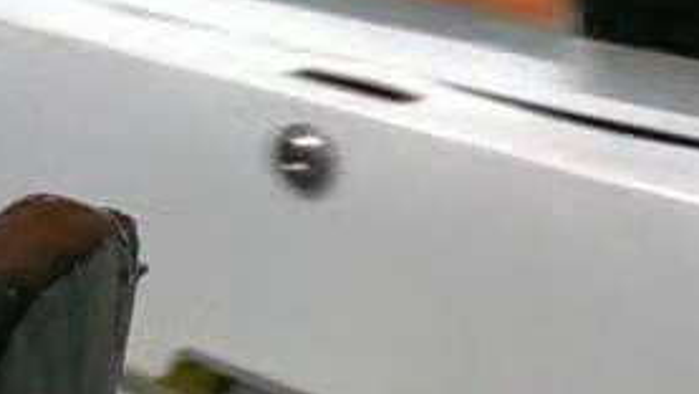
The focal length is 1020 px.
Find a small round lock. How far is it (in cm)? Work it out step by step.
Pixel: (301, 157)
Opposite edges: (278, 133), (329, 185)
Apparent size = sqrt((329 - 278)^2 + (185 - 133)^2) = 73 px
Real size ≈ 2.2 cm
Depth = focal length * real size / apparent size = 1020 * 2.2 / 73 = 30.7 cm
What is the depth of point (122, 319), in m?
0.097
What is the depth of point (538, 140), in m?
0.275
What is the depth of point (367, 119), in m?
0.292
